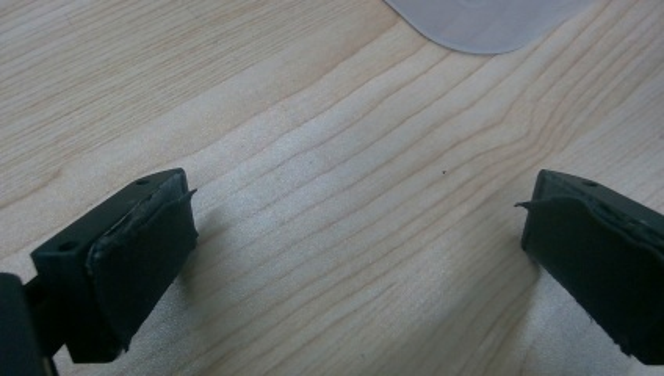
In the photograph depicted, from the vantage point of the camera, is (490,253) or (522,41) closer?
(490,253)

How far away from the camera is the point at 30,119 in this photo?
0.11m

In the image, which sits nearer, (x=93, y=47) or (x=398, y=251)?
(x=398, y=251)

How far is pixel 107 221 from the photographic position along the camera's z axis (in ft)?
0.20

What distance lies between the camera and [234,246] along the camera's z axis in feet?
0.31

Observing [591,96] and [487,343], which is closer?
[487,343]

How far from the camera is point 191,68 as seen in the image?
12.0cm

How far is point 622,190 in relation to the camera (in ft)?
0.33

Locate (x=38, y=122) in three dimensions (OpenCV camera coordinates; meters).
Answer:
(-0.097, -0.021, 0.111)

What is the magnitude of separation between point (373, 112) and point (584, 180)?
2.42 inches

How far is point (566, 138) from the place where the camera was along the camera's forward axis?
0.11 metres

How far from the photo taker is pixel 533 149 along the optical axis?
107 millimetres

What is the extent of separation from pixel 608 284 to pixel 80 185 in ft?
0.45

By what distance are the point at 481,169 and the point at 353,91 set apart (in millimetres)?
49

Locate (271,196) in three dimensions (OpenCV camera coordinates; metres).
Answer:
(-0.018, 0.002, 0.101)

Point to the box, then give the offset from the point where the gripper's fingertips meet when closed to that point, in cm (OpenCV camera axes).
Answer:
[484, 24], offset (4.7, -6.4, 1.5)

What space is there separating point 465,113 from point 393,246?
5.2cm

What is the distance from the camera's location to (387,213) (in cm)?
9.9
